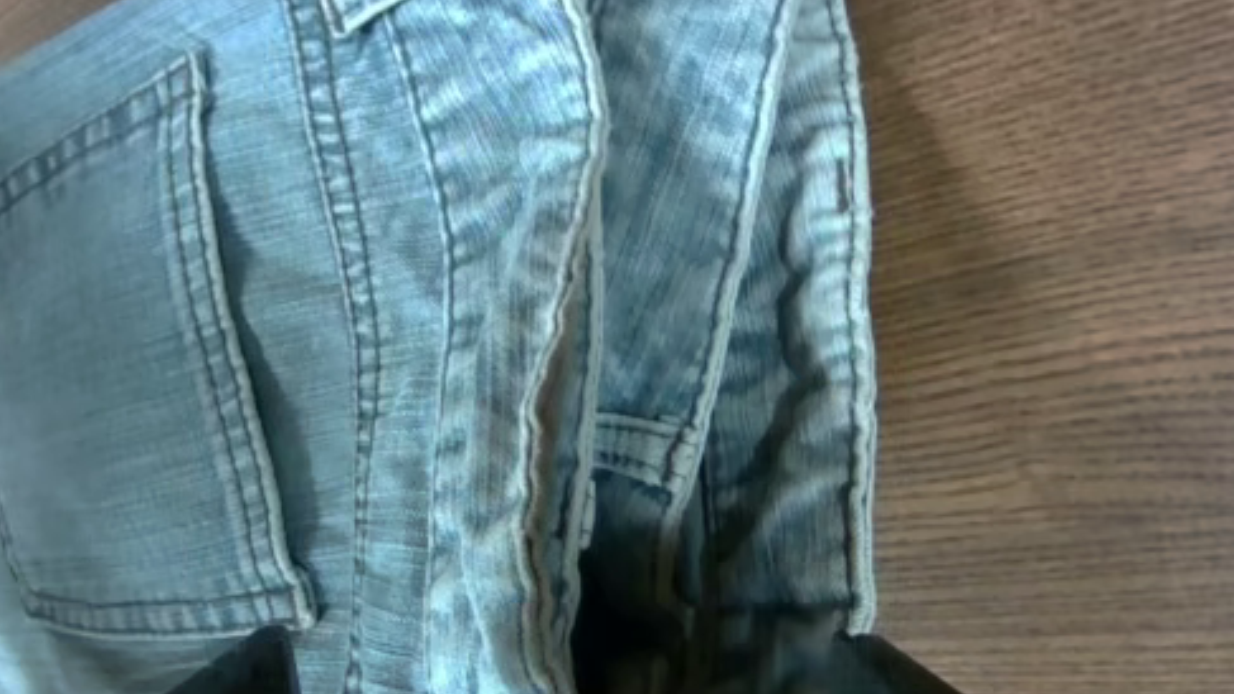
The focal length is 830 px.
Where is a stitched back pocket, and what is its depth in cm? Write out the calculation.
Location: (100, 360)
Edges: (63, 141), (164, 635)
Apparent span = sqrt((164 - 63)^2 + (635 - 141)^2) = 504 px
Real span ≈ 13.4 cm
Distance = focal length * real span / apparent span = 830 * 13.4 / 504 = 22.1 cm
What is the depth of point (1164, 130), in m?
0.143
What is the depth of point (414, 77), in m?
0.163
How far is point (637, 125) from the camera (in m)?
0.149
